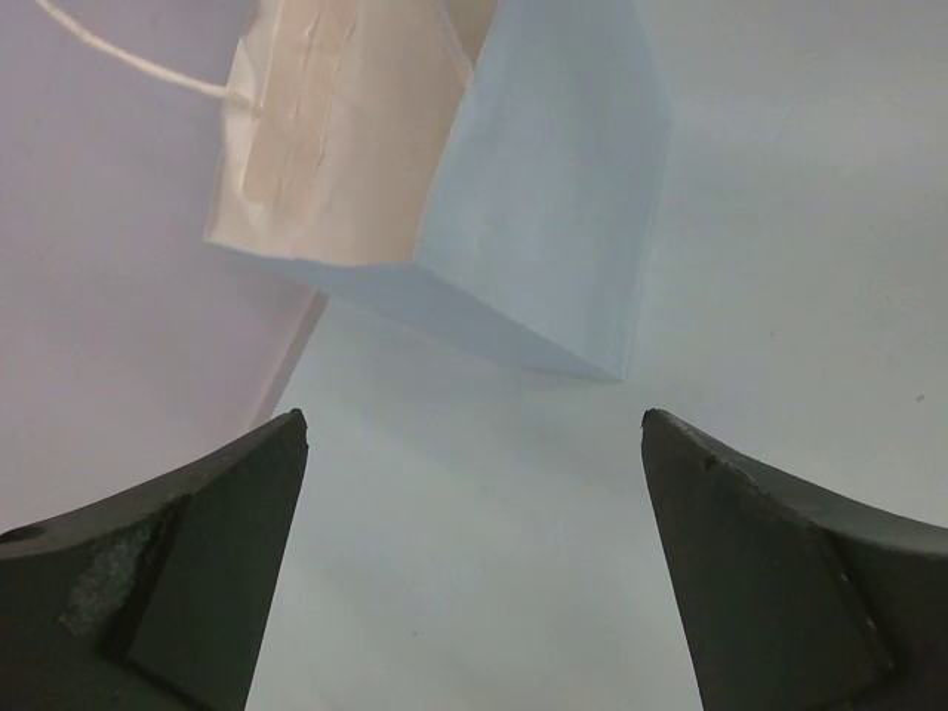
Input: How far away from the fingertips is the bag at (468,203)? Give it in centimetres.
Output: approximately 9.7 cm
